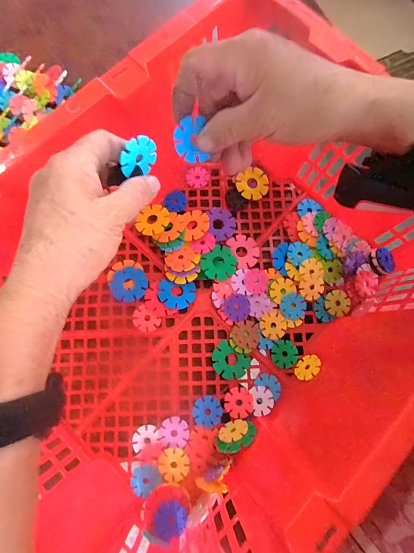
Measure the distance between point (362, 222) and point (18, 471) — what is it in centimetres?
40.1

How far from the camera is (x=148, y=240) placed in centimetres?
39.2

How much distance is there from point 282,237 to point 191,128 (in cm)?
20.5

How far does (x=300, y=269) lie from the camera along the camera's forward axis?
0.375m

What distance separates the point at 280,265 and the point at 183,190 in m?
0.157

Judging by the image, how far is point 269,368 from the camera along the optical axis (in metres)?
0.358

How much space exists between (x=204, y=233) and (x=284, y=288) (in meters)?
0.116

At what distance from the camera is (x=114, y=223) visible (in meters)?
0.198

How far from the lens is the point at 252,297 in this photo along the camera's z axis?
37.5cm

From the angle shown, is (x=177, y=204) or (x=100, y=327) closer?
(x=100, y=327)

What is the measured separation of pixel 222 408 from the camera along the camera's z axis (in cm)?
34.2

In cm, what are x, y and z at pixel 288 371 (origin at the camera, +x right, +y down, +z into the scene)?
(9.3, 10.8, 35.9)

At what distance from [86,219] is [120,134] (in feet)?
0.405

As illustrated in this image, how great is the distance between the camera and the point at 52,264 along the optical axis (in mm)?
173

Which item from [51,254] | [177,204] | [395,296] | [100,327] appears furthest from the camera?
[177,204]

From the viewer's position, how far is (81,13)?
47.8 centimetres

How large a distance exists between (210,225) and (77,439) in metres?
0.279

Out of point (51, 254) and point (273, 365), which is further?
point (273, 365)

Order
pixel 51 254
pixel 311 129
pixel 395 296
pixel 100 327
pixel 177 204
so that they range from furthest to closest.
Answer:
pixel 177 204 > pixel 100 327 > pixel 395 296 > pixel 311 129 > pixel 51 254

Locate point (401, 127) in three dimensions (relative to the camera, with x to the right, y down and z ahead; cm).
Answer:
(11.9, -9.1, 19.4)

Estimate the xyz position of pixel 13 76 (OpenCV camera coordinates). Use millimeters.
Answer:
(-266, -275, 433)

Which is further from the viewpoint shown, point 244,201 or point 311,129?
point 244,201

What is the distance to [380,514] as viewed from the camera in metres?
0.231
